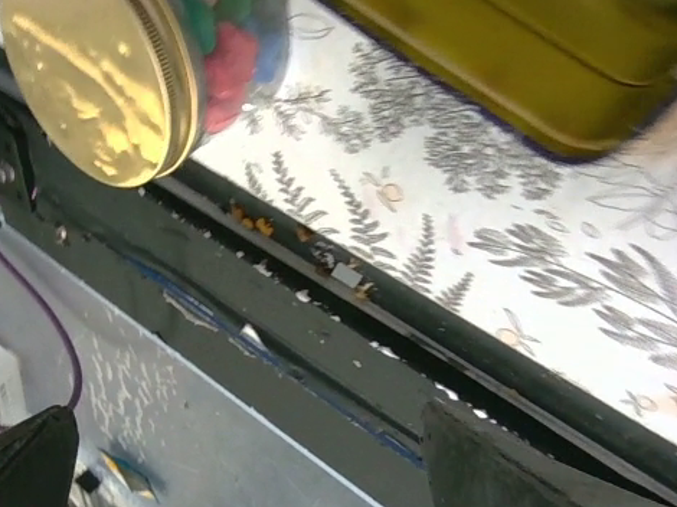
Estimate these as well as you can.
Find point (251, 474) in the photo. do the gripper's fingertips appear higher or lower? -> Higher.
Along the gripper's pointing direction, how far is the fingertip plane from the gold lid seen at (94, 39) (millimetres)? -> 116
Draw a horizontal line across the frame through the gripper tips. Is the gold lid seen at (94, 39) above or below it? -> Above.
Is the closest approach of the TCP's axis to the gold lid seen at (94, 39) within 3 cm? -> No.
